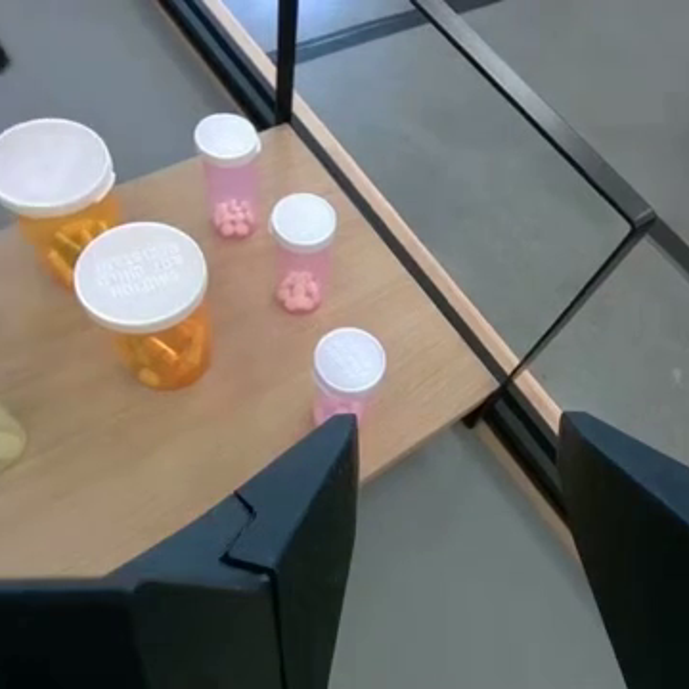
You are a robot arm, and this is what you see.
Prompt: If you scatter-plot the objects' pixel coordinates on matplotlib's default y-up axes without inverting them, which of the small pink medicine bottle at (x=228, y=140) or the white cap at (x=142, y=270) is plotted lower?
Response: the small pink medicine bottle

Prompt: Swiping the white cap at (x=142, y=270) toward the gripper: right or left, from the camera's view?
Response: right

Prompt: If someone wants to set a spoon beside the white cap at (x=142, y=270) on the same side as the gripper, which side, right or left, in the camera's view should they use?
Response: right

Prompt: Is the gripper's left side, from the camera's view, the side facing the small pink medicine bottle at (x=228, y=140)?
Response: yes

